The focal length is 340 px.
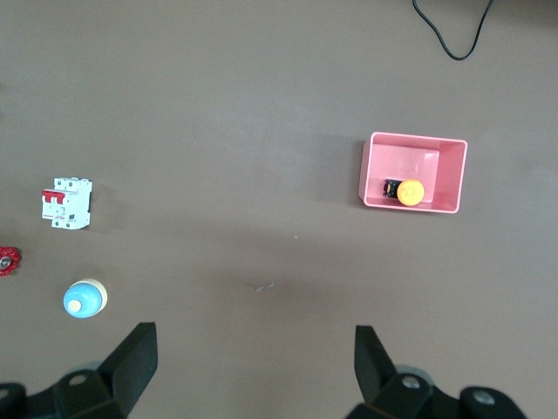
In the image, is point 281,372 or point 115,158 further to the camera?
point 281,372

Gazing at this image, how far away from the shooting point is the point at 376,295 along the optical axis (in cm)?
58.8

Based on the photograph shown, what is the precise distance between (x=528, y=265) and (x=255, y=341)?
0.50 m

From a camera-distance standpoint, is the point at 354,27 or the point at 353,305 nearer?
the point at 354,27

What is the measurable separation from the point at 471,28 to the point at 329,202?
0.36 metres

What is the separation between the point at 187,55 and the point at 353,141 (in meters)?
0.30

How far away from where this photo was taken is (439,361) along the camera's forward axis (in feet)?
1.97

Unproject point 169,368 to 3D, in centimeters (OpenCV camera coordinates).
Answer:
(-20.0, 28.2, 59.9)

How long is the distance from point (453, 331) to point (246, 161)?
1.548 feet

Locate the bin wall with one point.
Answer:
(453, 166)

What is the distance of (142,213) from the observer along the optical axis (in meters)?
0.57

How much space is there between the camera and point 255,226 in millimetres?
572

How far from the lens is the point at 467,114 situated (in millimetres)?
555

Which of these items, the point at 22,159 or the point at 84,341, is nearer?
the point at 22,159

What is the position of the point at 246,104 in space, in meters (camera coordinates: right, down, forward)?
(-0.057, -0.174, 0.550)

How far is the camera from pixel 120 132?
1.812 feet

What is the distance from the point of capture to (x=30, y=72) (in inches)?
21.26

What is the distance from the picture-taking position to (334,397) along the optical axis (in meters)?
0.61
